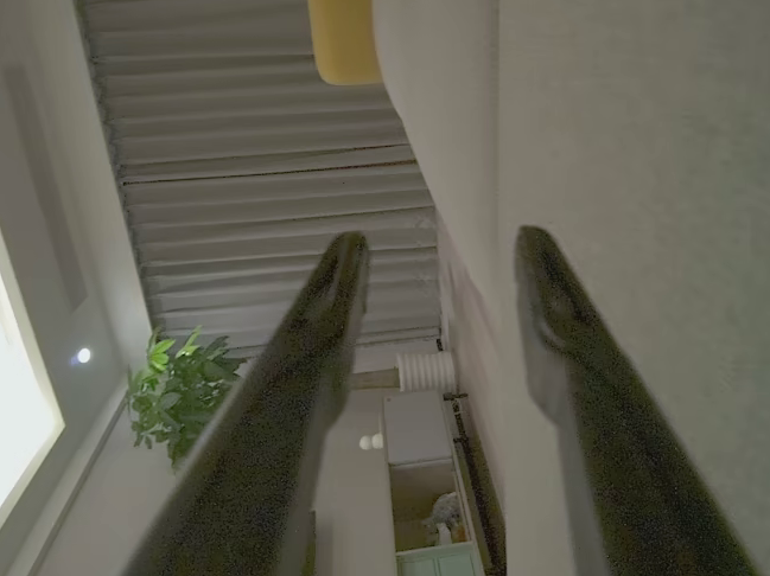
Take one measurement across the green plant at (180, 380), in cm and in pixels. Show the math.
Actual size ≈ 61.8 cm
Edges: (145, 444), (201, 345)
Apparent size = √((201 - 145)² + (444 - 345)²) = 114 px
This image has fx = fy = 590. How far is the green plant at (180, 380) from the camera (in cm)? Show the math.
Depth = focal length × actual size / apparent size = 590 × 61.8 / 114 = 319.8 cm
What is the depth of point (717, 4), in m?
0.152
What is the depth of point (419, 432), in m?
2.987
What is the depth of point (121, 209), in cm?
374.1
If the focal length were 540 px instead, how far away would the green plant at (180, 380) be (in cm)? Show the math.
Depth = focal length × actual size / apparent size = 540 × 61.8 / 114 = 292.7 cm
